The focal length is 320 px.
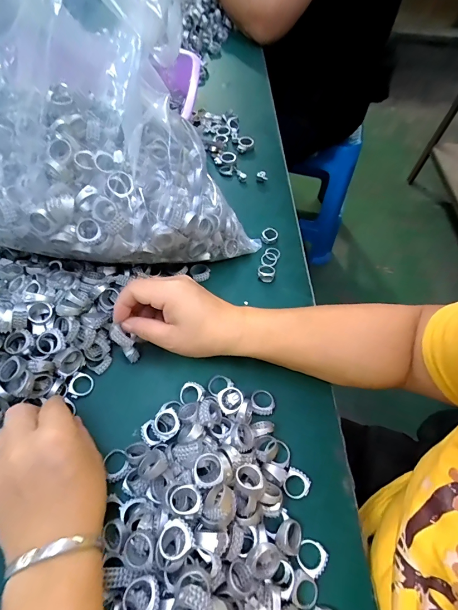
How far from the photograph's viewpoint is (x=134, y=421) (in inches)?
12.33

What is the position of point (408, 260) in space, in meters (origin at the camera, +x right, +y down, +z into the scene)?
(0.708, -0.175, 1.274)

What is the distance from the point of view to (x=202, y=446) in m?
0.277

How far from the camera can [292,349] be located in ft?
0.995

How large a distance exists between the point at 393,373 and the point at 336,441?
85 mm

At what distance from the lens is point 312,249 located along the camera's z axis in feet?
4.098

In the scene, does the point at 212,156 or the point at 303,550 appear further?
the point at 212,156

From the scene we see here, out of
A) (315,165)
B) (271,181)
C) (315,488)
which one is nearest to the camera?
(315,488)

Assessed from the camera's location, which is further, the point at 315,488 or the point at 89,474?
the point at 315,488

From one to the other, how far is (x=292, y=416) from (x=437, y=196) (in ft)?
4.502

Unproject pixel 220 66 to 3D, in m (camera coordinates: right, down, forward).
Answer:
(-0.018, -0.496, 0.670)

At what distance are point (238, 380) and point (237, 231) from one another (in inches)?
7.27

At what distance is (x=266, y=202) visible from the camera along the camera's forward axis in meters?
0.471

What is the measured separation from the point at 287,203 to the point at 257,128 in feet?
0.594

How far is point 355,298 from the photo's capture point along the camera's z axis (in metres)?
1.277

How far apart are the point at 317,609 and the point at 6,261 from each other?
0.453 m

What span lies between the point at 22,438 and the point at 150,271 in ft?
0.741

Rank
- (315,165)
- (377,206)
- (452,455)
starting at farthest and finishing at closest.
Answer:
(377,206)
(315,165)
(452,455)

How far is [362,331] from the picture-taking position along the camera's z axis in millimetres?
301

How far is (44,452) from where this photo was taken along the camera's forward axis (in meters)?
0.214

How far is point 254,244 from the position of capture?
431 mm

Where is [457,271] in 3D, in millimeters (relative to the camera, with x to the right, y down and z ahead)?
(919, -133, 1298)

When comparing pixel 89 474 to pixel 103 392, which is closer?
pixel 89 474
